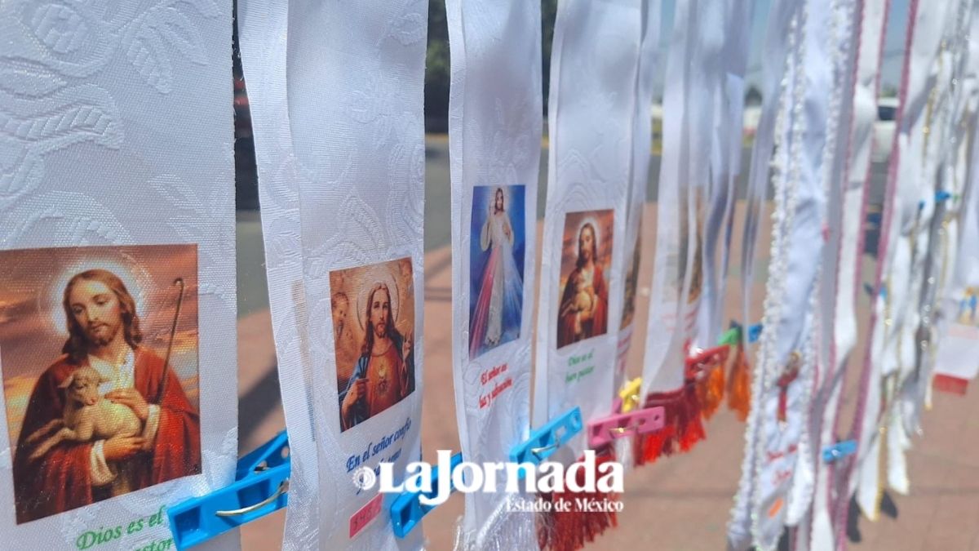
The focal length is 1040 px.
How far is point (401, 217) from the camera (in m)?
0.471
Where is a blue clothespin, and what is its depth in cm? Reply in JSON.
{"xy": [236, 496], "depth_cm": 43.3}
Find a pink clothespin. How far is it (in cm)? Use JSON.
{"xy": [625, 425], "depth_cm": 63.8}
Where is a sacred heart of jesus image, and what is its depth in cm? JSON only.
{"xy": [373, 338], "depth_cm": 47.0}
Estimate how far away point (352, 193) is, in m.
0.442
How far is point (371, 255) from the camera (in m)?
0.458
